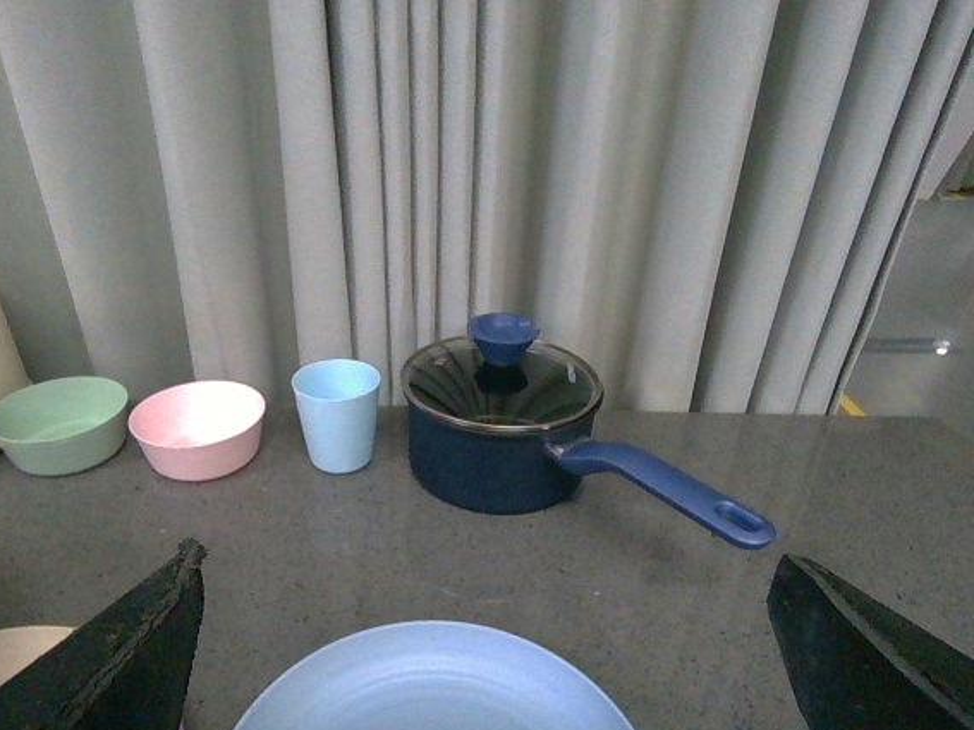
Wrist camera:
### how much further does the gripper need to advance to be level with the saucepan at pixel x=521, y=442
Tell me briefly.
About 0.363 meters.

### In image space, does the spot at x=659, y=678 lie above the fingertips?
No.

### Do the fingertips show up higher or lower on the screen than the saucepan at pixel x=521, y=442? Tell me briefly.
In the frame, the fingertips appear lower than the saucepan at pixel x=521, y=442.

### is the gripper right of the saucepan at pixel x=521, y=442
No

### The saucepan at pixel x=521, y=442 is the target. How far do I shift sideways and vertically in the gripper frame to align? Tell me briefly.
You'd move 0.063 meters right and 0.203 meters down.

